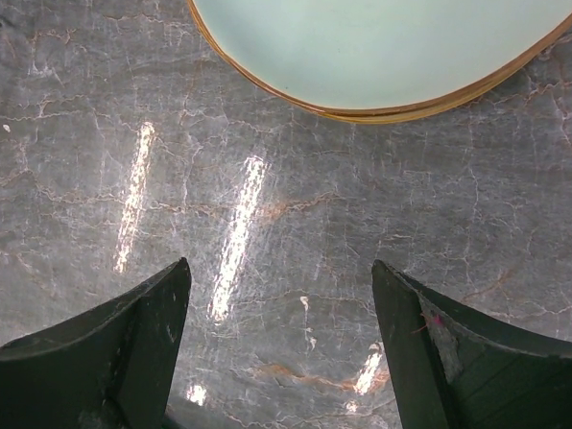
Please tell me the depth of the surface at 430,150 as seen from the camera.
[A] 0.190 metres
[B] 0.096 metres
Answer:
[A] 0.190 metres
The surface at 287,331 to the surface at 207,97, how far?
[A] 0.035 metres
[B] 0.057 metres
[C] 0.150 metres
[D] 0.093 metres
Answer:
[C] 0.150 metres
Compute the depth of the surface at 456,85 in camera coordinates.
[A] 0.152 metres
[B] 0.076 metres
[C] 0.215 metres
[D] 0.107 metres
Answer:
[A] 0.152 metres
